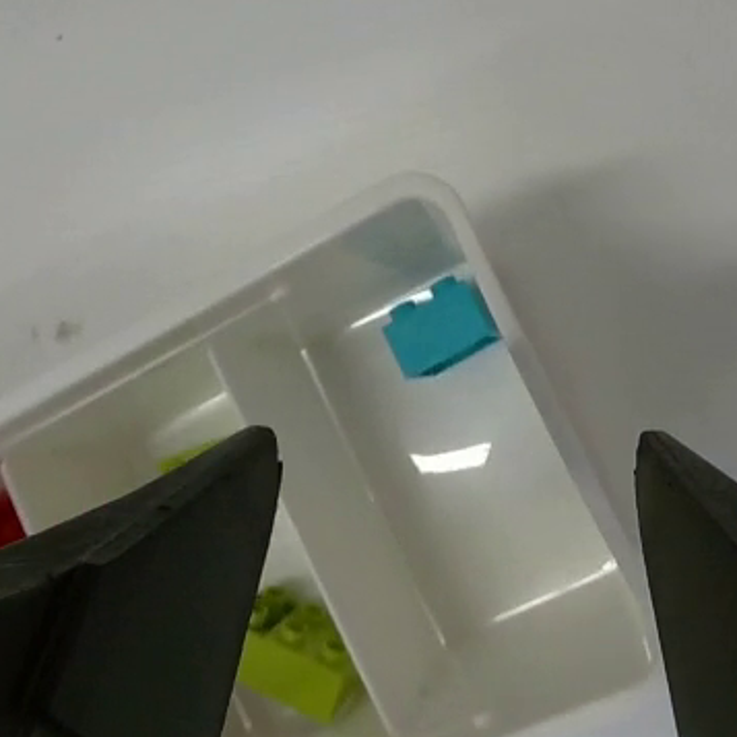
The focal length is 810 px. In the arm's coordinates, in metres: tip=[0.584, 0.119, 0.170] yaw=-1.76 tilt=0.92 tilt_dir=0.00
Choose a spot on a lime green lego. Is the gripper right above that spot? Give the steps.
Lime green lego: at (294, 655)
Spot straight below the gripper: (564, 408)
Gap right in the image ≈ -0.086 m
Gap up in the image ≈ -0.084 m
Image right, in the arm's axes = (cos(yaw), sin(yaw)) = (cos(-1.76), sin(-1.76)) = (-0.188, -0.982)
Image up, in the arm's axes = (-sin(yaw), cos(yaw)) = (0.982, -0.188)
Move = gap right * image right + gap up * image up = -0.086 * (-0.188, -0.982) + (-0.084) * (0.982, -0.188) = (-0.066, 0.100) m
Goal = tip + move = (0.584, 0.119) + (-0.066, 0.100) = (0.518, 0.219) m
Distance to move = sqrt((-0.066)^2 + 0.100^2) = 0.120 m
Lined up (within 0.02 m)? 0.120 >= 0.02, so no
